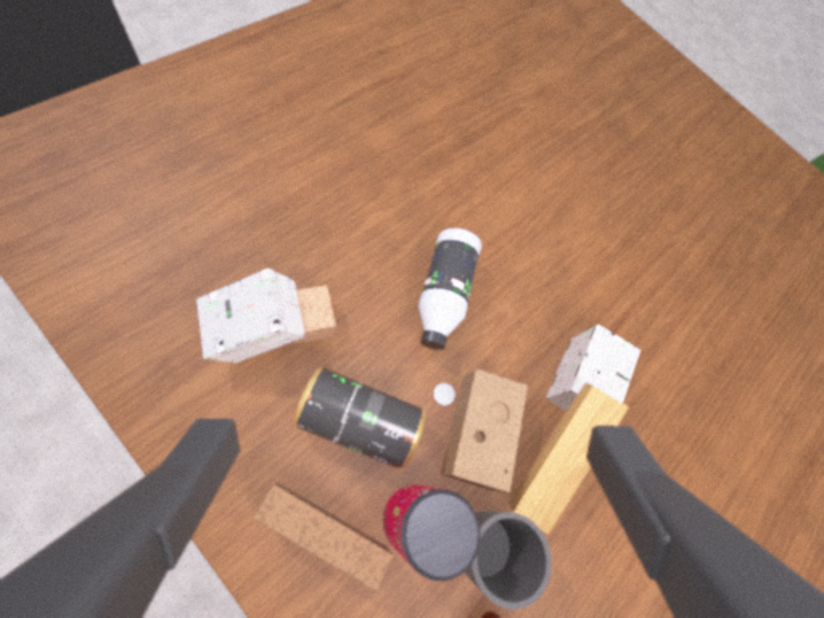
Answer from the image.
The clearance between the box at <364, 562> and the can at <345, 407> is 5.4 cm.
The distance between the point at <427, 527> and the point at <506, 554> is 16.8 cm.
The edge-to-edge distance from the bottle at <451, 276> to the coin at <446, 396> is 4.0 cm.
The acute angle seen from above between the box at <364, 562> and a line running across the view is 28°.
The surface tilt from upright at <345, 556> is 90°.
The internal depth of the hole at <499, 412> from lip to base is 0.5 cm.
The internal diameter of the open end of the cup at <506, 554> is 6.7 cm.
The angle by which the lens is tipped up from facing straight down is 24°.
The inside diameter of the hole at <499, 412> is 2.4 cm.
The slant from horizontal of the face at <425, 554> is 0°.
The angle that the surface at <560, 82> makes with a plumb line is 90°.
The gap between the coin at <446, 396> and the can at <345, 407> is 3.5 cm.
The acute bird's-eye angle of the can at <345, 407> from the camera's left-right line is 21°.
